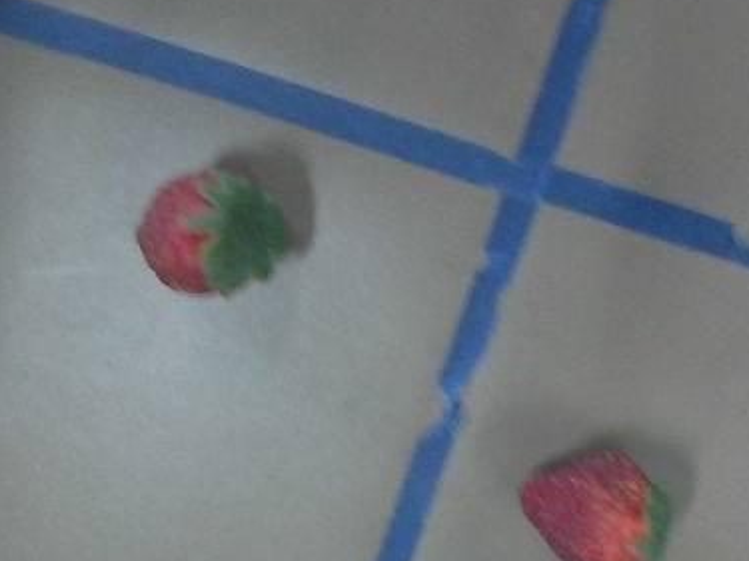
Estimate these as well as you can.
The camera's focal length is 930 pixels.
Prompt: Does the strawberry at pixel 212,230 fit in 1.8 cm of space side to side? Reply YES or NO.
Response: NO

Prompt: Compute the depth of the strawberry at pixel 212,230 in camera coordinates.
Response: 20.9 cm

